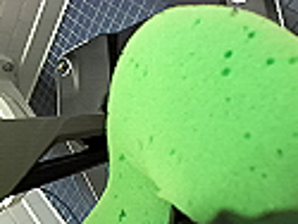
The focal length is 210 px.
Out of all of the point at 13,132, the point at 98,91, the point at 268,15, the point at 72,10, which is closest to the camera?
the point at 13,132

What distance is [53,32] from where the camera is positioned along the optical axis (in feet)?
3.71

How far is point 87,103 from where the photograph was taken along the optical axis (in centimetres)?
62.2

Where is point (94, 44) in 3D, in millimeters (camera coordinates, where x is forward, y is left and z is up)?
(626, 161, 201)

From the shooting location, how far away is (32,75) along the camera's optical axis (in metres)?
1.20

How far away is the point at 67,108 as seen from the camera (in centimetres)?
66.8

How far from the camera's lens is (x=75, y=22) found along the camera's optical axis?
103.9 centimetres

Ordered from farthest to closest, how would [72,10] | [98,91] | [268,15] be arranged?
1. [72,10]
2. [98,91]
3. [268,15]

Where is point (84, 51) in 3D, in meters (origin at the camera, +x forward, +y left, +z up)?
(0.645, 0.195, 0.185)

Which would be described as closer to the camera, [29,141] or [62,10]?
[29,141]

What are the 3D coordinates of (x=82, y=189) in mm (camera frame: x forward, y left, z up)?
(1061, 335, -391)

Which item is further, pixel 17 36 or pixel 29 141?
pixel 17 36

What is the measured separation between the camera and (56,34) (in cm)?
111.3

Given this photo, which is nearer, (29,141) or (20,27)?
(29,141)

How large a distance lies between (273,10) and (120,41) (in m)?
0.41

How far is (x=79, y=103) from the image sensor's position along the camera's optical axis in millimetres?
640

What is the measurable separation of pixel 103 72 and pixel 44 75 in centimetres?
74.9

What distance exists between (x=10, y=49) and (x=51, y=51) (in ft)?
0.60

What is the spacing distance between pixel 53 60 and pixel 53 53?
0.124 ft

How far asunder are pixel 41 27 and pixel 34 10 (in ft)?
0.26

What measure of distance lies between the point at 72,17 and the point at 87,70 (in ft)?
1.86

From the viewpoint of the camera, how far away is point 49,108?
1181 mm

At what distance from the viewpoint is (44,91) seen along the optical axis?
119.1cm
